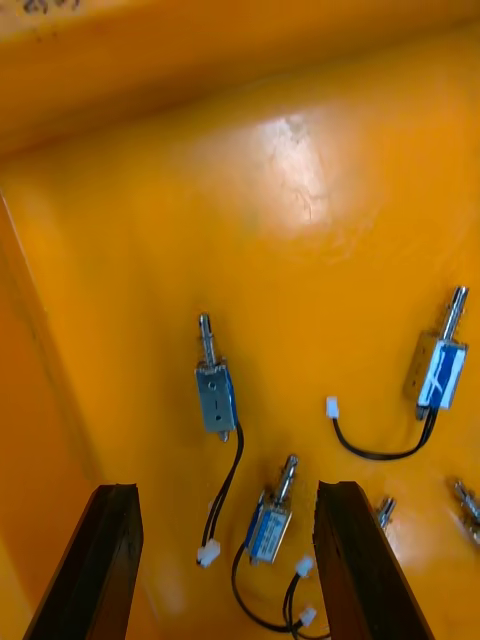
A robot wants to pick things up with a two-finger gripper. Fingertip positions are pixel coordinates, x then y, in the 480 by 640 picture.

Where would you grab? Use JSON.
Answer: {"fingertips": [[174, 371], [256, 364]]}

